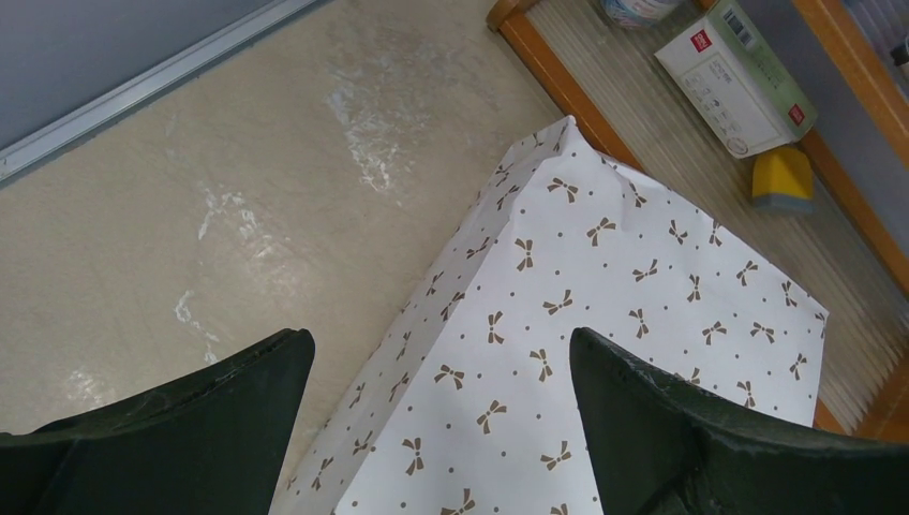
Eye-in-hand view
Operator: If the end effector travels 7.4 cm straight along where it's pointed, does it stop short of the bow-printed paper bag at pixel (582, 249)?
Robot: yes
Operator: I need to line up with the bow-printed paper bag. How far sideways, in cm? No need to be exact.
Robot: 8 right
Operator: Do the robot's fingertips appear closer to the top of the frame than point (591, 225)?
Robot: no
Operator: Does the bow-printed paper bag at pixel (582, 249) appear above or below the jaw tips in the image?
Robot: above
